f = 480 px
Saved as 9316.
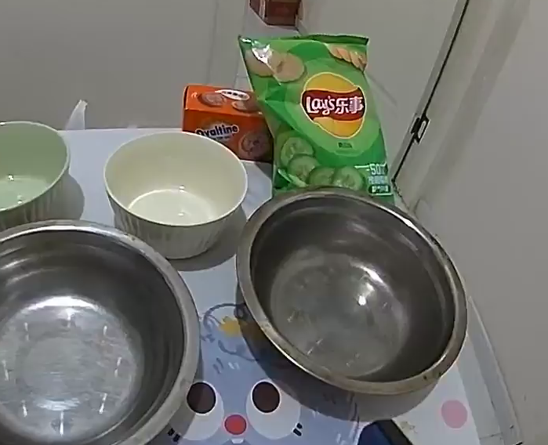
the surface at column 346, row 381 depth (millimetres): 289
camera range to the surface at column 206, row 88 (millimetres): 476
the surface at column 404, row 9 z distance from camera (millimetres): 1454
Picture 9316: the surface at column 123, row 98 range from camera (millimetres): 1091
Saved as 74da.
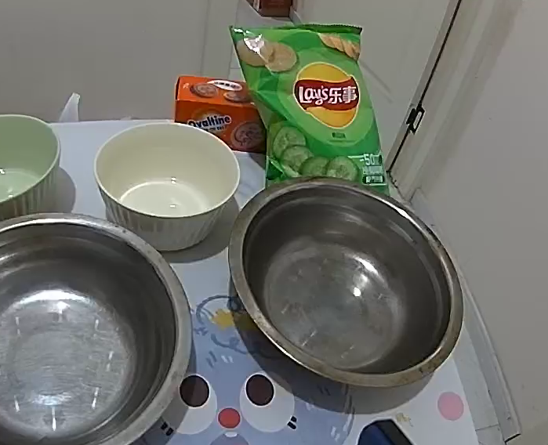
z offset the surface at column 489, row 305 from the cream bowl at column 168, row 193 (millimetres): 863
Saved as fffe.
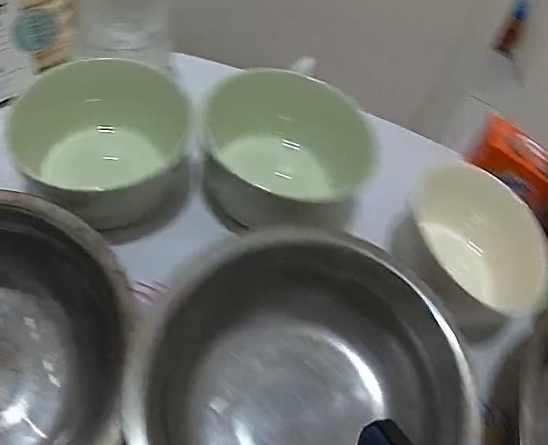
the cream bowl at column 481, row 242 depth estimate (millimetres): 355
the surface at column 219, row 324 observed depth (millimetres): 258
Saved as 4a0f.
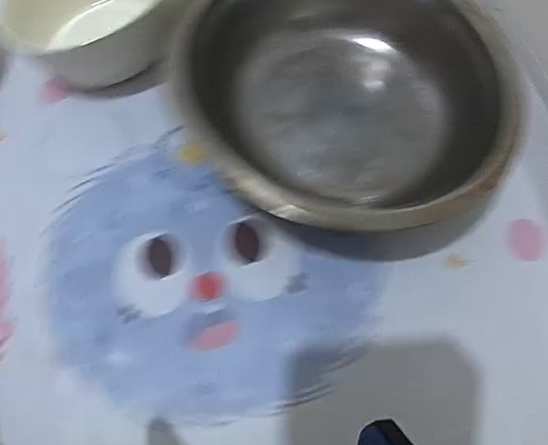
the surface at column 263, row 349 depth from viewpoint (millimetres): 229
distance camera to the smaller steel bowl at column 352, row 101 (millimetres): 280
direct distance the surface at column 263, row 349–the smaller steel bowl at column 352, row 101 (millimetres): 152
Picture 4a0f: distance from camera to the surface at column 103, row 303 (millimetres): 238
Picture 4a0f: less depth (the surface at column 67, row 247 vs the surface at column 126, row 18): surface at column 67, row 247
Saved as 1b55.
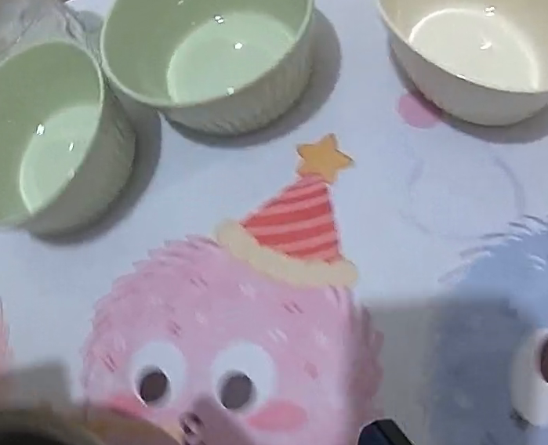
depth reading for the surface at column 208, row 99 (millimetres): 211
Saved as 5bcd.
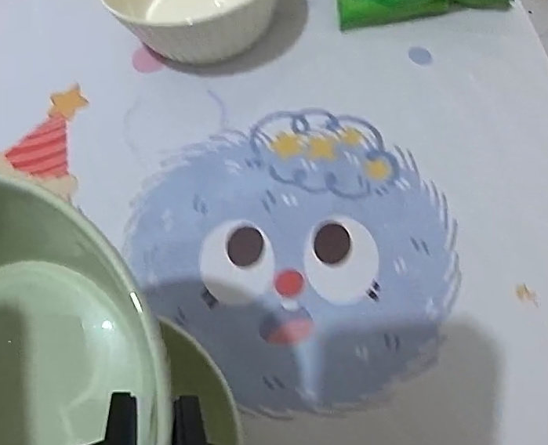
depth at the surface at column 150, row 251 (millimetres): 259
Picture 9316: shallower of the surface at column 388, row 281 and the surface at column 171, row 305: surface at column 171, row 305
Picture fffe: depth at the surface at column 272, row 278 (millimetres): 267
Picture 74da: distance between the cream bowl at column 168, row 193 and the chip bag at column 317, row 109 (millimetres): 153
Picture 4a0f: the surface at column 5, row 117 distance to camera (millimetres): 286
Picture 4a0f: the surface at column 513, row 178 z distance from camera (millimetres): 262
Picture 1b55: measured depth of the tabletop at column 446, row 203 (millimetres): 236
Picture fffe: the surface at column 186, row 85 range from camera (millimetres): 395
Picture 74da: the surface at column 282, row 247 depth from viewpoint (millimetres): 398
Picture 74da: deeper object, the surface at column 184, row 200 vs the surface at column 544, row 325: surface at column 544, row 325
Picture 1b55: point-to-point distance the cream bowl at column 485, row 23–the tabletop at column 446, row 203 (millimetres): 122
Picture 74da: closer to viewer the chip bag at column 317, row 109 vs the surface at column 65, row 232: surface at column 65, row 232
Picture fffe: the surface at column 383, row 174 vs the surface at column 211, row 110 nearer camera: surface at column 211, row 110
